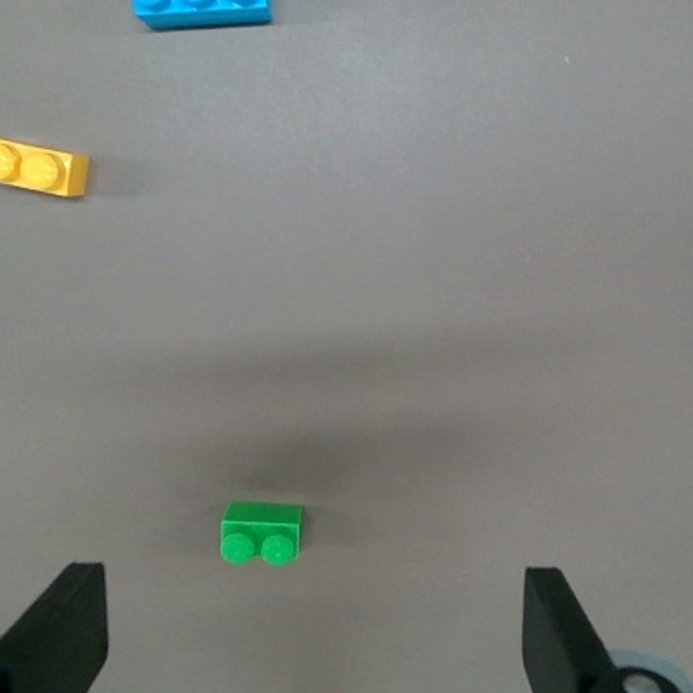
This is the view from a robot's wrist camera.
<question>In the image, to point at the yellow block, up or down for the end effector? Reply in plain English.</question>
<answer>Up, as the camera sees it.</answer>
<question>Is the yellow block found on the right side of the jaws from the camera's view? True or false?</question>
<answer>False</answer>
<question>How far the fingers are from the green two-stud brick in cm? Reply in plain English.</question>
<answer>Around 42 cm to the green two-stud brick.</answer>
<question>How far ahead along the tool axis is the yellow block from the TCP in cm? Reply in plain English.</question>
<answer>Around 35 cm to go.</answer>
